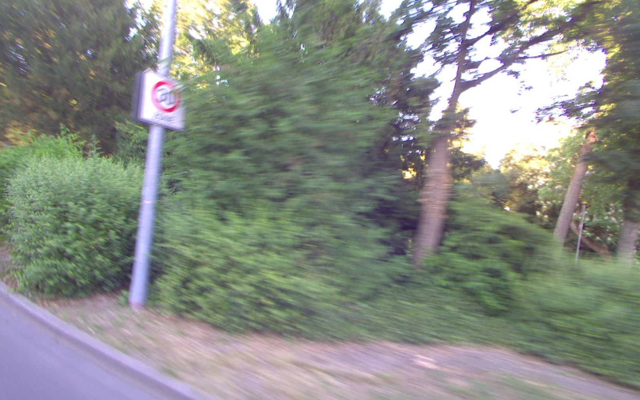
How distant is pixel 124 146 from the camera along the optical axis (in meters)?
12.6

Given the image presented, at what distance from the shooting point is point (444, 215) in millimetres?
6437

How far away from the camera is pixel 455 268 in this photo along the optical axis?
595cm

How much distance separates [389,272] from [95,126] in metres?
13.3

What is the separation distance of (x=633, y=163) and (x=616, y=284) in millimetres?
4354

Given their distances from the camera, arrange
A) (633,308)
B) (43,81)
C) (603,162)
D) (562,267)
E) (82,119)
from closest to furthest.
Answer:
(633,308) < (562,267) < (603,162) < (43,81) < (82,119)

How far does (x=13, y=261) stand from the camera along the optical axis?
6864mm

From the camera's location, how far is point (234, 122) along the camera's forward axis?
5.40 metres

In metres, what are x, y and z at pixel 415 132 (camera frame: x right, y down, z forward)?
(1.59, -1.07, 6.48)

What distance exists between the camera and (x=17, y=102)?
13346 millimetres

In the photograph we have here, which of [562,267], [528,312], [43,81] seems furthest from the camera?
[43,81]

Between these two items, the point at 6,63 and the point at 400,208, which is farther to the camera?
the point at 6,63

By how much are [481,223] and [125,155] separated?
1003 centimetres

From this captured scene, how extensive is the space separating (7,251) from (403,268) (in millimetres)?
7483

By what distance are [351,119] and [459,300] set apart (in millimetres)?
3135

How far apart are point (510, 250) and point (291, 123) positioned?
397 cm

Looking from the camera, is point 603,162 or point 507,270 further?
point 603,162

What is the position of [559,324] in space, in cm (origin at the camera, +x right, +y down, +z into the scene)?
(286, 143, 454)

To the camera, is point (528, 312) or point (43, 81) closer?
point (528, 312)

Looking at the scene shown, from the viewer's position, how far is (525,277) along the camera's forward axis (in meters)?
6.20

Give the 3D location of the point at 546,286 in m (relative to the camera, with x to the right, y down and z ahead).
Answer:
(3.24, 1.20, 5.48)

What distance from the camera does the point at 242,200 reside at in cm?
495

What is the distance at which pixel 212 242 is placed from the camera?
14.6 feet
